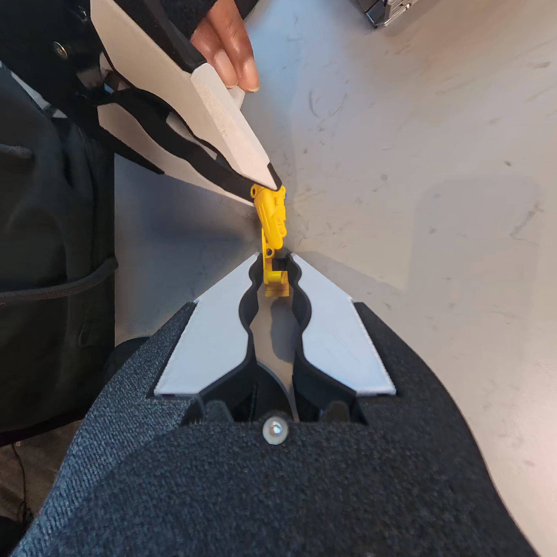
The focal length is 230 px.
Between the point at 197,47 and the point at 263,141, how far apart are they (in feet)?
0.198

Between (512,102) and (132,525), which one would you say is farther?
(512,102)

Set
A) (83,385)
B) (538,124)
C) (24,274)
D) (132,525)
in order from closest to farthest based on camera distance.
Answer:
(132,525) → (538,124) → (24,274) → (83,385)

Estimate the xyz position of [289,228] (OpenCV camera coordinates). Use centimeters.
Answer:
(0.8, -3.4, 15.7)

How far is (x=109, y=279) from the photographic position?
23.0cm

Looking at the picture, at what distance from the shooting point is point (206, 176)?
141 millimetres

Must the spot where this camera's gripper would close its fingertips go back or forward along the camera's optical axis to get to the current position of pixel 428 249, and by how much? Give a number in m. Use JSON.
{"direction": "back", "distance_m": 0.030}

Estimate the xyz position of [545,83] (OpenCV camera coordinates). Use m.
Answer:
(0.121, -0.089, 0.106)

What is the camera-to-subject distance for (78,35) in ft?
0.338

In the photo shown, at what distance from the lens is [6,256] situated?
0.577 ft

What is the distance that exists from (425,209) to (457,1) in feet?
0.358

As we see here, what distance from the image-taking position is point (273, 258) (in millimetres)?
148

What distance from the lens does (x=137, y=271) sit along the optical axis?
22.2 cm

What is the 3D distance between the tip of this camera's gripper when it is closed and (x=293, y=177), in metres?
0.055

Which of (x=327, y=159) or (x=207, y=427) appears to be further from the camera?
(x=327, y=159)

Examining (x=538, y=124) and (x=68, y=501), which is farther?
(x=538, y=124)

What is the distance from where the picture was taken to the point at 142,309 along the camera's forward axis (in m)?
0.216

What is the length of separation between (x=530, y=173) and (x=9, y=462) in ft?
9.471

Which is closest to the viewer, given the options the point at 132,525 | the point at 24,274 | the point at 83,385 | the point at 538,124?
the point at 132,525

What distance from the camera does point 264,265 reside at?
0.463 ft

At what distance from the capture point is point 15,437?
27.7cm

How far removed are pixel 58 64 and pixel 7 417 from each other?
285mm

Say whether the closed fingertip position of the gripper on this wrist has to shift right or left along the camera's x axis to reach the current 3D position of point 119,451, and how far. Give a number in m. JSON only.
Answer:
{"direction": "left", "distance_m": 0.035}

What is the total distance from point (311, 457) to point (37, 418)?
32.9cm

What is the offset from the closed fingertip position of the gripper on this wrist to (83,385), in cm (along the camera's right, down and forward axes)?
(-19.1, 11.9, 7.7)

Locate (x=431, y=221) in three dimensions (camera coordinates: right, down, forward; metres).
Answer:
(0.080, -0.030, 0.123)

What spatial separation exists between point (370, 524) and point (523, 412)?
11.5 centimetres
